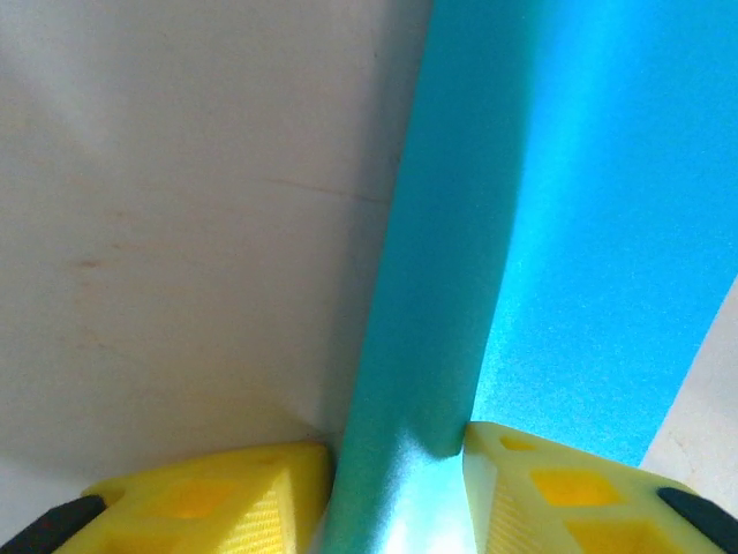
pixel <700, 233> to pixel <449, 254> straight line (inches):
2.3
pixel <430, 137> to pixel <243, 513> straight line (inches):
2.2
pixel <266, 246> to pixel <316, 440> straight line (inches):
1.5
pixel <430, 137> depth (inches):
2.4
pixel <659, 499> z distance from camera (inches):
2.4
